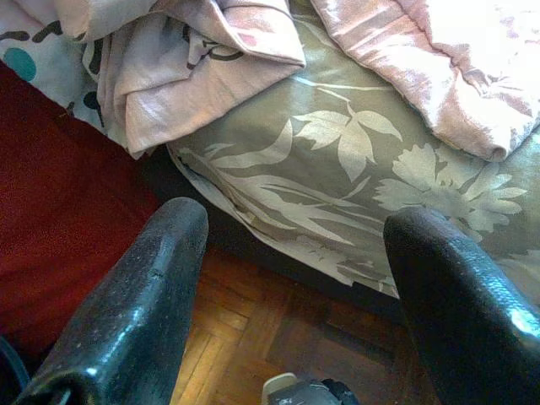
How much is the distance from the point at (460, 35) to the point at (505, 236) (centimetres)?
16.6 cm
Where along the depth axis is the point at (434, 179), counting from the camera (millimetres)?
271 mm
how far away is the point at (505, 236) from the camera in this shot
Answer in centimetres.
28.0 cm
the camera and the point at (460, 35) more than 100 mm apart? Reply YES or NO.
YES
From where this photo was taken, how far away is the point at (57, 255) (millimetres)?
479 mm
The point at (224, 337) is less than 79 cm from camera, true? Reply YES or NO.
YES
